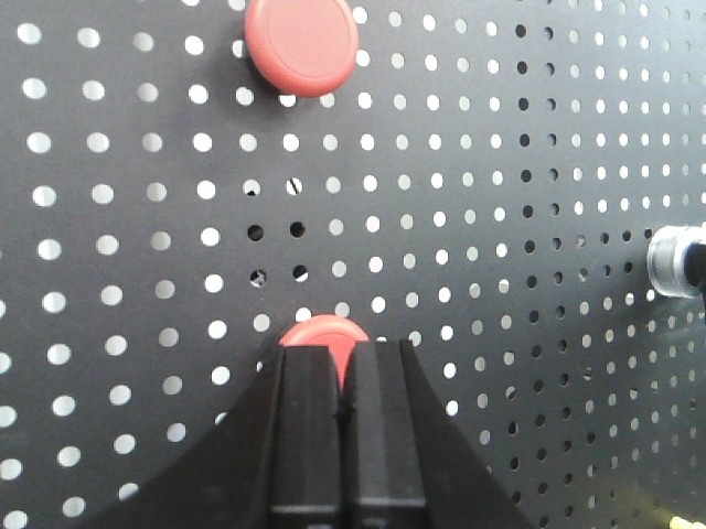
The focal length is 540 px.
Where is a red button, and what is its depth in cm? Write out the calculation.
Pixel: (302, 41)
Endpoints: (248, 48), (356, 48)
Apparent size = 356 - 248 = 108 px
Physical size ≈ 3.3 cm
Depth = focal length * physical size / apparent size = 540 * 3.3 / 108 = 16.5 cm
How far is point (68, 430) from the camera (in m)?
0.163
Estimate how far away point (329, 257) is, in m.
0.198
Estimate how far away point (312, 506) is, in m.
0.074
